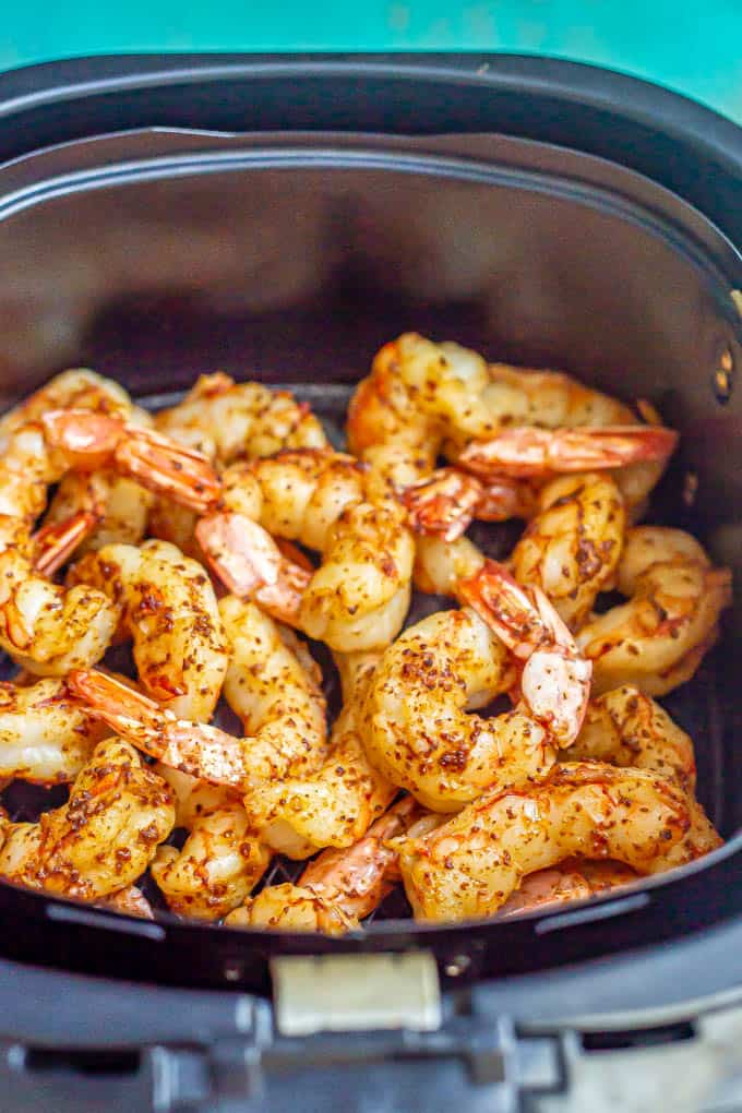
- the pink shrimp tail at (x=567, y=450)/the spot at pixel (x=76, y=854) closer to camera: The spot at pixel (x=76, y=854).
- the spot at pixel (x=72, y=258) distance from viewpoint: 16.8 in.
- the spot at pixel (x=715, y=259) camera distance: 15.9 in.
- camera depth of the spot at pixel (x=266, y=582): 16.0 in.
